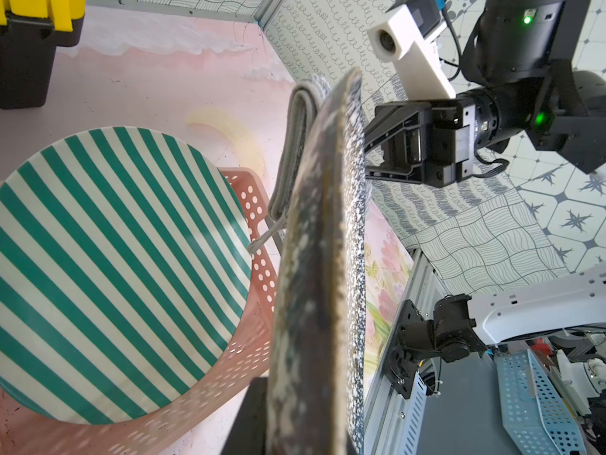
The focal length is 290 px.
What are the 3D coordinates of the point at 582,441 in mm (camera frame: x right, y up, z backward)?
(741, -534, -829)

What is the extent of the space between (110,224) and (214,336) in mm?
163

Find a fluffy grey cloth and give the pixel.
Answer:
[297,144]

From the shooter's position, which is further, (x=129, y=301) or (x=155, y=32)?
(x=155, y=32)

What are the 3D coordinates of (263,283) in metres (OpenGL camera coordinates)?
(-0.057, -0.073, -0.403)

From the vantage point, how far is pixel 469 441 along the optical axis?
613 mm

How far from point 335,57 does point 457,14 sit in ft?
0.901

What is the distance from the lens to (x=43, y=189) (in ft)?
0.711

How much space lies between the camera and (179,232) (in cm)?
30.5

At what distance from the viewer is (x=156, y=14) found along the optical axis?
19.83 inches

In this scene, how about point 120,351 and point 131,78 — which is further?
point 131,78

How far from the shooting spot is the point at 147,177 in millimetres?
280

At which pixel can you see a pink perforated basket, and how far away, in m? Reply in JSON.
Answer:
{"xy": [9, 425], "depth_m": 0.212}

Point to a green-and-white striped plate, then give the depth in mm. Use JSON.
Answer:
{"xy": [101, 279], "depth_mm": 247}

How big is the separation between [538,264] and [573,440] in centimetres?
49.9

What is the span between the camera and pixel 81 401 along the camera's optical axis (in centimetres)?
23.1

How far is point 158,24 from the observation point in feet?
1.622

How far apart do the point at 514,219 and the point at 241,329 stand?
679 millimetres

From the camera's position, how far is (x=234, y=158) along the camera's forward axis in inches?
19.35

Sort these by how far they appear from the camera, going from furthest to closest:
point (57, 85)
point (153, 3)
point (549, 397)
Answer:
1. point (549, 397)
2. point (153, 3)
3. point (57, 85)
